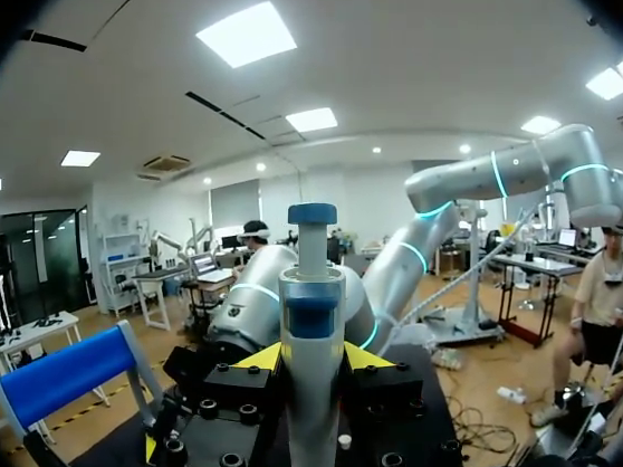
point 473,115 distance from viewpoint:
2.50 m
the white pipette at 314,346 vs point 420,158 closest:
the white pipette at 314,346
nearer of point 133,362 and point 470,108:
point 133,362
